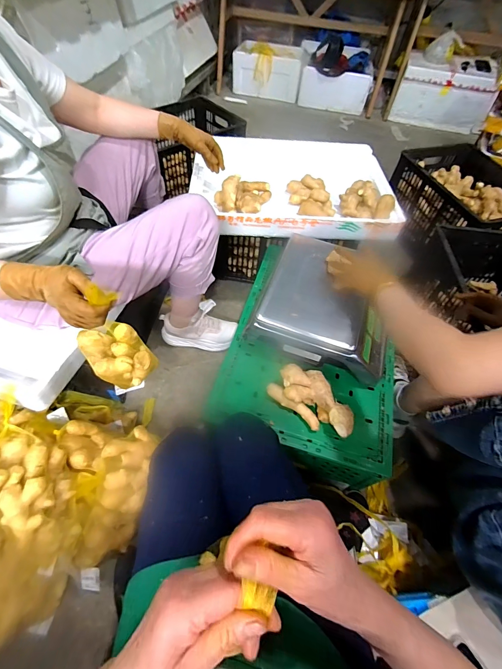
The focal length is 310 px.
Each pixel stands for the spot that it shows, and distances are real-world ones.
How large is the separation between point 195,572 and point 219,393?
48.1cm

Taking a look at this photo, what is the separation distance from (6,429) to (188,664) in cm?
56.9

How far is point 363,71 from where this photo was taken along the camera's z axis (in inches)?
80.81

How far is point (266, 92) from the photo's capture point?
222.2 centimetres

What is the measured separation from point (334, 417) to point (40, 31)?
137.6 centimetres

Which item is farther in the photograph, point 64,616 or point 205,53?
point 205,53

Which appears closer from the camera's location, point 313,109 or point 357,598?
point 357,598

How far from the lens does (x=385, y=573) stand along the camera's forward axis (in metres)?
0.624

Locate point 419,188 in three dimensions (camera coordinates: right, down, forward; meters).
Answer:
(0.692, -0.603, 1.277)

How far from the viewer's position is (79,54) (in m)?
1.044

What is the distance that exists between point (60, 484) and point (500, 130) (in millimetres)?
1931

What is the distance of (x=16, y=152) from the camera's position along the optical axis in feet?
1.680

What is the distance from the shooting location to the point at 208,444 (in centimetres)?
54.1

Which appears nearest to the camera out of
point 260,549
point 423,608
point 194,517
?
point 260,549

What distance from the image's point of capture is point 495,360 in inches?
14.90

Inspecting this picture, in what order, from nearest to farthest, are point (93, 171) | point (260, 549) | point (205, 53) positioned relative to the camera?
1. point (260, 549)
2. point (93, 171)
3. point (205, 53)

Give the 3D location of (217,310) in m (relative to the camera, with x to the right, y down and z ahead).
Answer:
(-0.123, -0.090, 1.123)

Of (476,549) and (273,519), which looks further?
(476,549)

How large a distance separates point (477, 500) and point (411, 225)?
116.5 cm

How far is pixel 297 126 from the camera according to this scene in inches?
88.08

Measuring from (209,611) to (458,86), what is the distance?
2.852 m

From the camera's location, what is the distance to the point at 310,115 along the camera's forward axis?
220.1cm

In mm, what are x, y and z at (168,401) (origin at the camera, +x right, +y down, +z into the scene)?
(-241, 193, 909)
